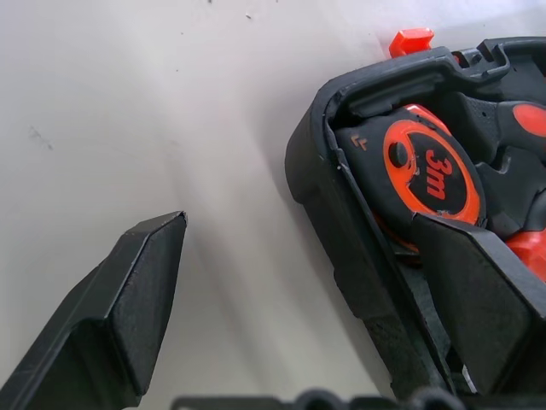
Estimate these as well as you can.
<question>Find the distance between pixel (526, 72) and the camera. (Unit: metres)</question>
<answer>0.180 meters</answer>
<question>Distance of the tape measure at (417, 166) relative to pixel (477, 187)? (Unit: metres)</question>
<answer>0.029 meters</answer>
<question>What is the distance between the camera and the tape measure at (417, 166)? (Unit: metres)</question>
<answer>0.116 meters</answer>
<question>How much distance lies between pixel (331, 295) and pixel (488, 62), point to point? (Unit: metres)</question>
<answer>0.142 meters</answer>
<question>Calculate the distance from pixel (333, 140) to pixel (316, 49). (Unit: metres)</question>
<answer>0.077 meters</answer>
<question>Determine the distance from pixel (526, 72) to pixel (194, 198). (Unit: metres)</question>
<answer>0.191 meters</answer>
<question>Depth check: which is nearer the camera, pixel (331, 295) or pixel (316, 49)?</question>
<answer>pixel (331, 295)</answer>
